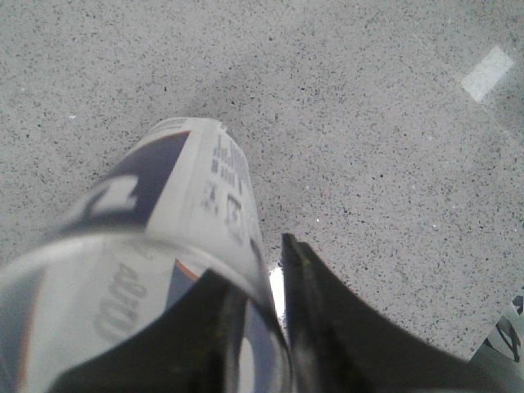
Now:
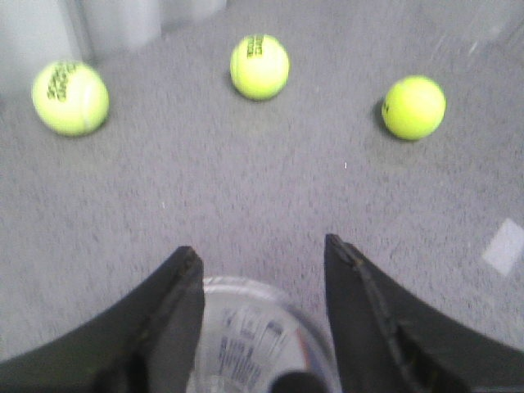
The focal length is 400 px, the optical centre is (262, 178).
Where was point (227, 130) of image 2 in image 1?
out of view
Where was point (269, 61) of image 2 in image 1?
out of view
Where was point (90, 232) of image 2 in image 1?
out of view
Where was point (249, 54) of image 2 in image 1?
out of view
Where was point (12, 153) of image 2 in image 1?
out of view
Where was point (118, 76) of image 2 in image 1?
out of view
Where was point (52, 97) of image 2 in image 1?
out of view
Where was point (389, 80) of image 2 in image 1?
out of view
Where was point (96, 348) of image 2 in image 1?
on the gripper
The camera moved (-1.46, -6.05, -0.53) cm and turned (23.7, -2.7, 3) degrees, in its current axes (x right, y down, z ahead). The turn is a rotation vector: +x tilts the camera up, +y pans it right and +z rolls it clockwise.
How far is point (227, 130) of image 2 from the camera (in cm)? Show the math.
Match in image 1: out of view, so can't triangulate
Depth by eye ≈ 45.2 cm
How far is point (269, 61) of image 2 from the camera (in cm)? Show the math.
Match in image 1: out of view, so can't triangulate
Depth by eye ≈ 44.1 cm
